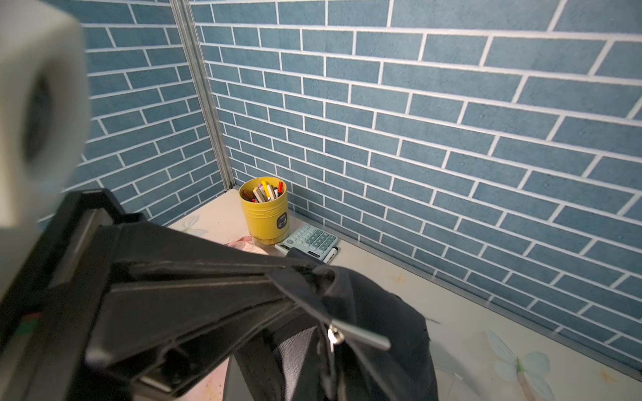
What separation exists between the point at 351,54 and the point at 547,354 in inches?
26.25

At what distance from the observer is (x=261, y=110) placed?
64.3 cm

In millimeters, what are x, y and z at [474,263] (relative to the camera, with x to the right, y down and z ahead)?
(343, 119, 514)

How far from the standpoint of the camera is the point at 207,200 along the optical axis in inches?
33.80

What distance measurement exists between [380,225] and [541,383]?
0.402m

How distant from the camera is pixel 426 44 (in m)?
0.372

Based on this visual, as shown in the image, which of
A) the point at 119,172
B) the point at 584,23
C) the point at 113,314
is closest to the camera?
the point at 113,314

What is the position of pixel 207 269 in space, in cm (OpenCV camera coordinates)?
(-4.4, 2.2, 8.5)

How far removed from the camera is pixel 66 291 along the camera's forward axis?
0.234 ft

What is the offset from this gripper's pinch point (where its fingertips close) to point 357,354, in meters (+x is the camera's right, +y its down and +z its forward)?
(0.011, -0.003, -0.017)

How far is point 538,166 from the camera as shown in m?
0.369

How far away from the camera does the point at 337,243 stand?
64.6cm

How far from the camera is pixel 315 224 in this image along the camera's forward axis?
730 millimetres

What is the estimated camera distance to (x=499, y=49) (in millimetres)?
330

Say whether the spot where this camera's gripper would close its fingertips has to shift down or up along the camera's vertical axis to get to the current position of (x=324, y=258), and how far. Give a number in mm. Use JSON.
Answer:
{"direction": "down", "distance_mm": 72}

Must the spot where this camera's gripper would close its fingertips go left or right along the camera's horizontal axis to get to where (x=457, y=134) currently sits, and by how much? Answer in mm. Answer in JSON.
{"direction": "right", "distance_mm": 243}

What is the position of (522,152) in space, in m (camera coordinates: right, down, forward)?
(0.328, -0.085, 0.372)

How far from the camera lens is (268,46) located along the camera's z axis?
530mm

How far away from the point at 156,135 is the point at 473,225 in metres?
0.858

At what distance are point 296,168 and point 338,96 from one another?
244 millimetres

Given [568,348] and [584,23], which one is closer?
[584,23]

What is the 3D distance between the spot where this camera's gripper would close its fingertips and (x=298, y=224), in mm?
611

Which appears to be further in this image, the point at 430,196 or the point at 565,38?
the point at 430,196

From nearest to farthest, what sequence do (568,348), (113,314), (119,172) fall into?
1. (113,314)
2. (568,348)
3. (119,172)

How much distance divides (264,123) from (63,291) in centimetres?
64.9

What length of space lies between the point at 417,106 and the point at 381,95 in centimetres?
7.3

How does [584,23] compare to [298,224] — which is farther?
[298,224]
